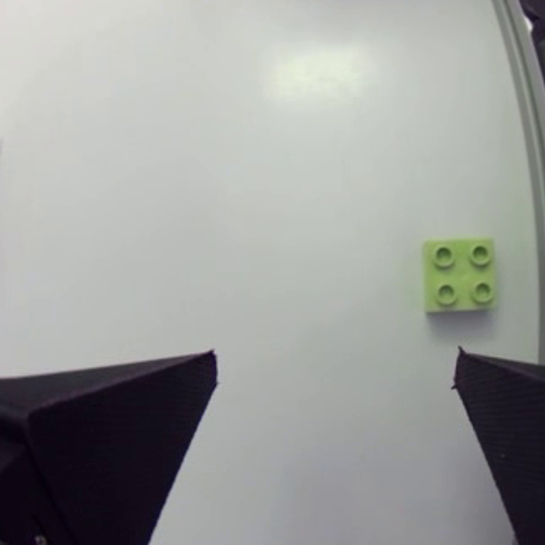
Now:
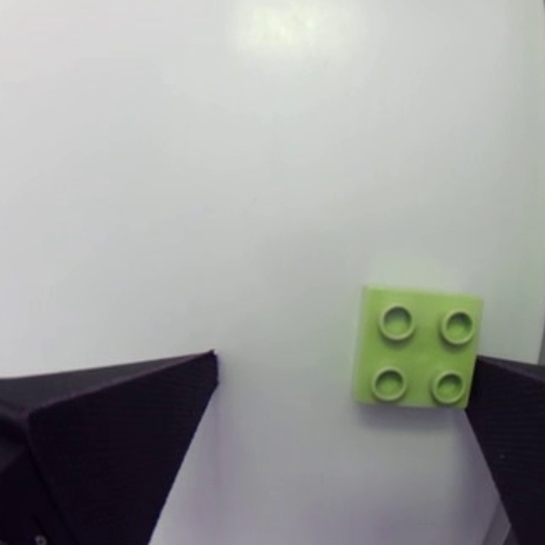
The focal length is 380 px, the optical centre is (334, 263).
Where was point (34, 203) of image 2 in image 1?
[177, 227]
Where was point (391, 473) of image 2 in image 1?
[454, 370]
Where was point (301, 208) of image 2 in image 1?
[370, 204]
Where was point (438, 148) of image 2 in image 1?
[446, 155]
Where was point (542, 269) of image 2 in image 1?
[527, 218]
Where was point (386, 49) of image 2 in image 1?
[404, 99]
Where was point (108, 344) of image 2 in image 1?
[249, 311]
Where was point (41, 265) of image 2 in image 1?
[188, 268]
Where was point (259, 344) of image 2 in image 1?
[356, 290]
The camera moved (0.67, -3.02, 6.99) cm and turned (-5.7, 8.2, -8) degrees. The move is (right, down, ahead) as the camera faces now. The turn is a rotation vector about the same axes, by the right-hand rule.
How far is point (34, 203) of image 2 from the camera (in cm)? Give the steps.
Same point in image 1: (177, 227)
Lens distortion: too large to triangulate
Estimated depth ≈ 11.4 cm
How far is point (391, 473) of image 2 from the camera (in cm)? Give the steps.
Same point in image 1: (454, 370)
Lens distortion: too large to triangulate
Estimated depth ≈ 11.1 cm
